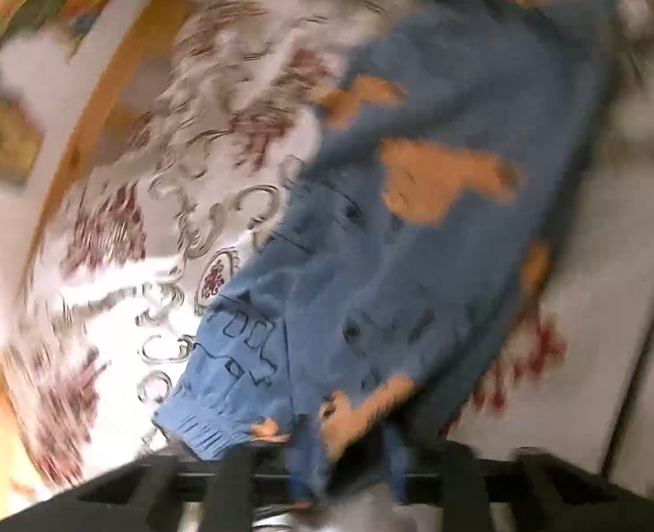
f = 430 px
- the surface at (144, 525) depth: 58 millimetres
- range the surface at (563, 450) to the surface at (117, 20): 999 millimetres
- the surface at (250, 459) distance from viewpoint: 87 millimetres
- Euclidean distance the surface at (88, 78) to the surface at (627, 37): 892 millimetres
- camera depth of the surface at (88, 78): 713 millimetres
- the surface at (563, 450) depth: 109 millimetres
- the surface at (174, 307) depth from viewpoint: 378 millimetres
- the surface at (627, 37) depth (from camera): 139 millimetres
